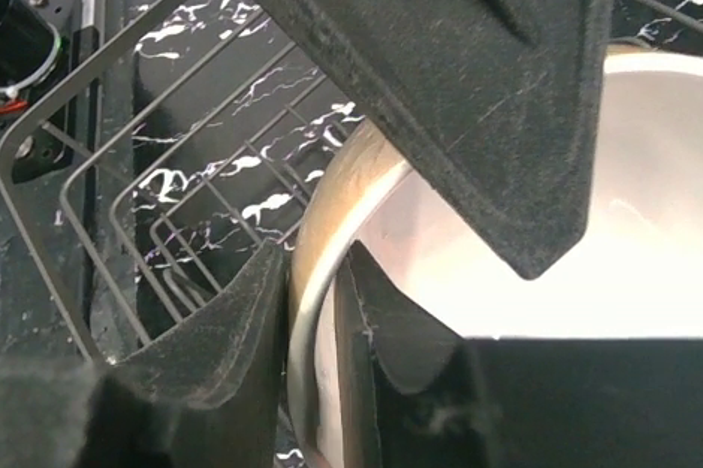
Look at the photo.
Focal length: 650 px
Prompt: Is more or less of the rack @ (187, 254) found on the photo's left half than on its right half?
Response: more

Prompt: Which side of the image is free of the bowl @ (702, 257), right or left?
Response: left

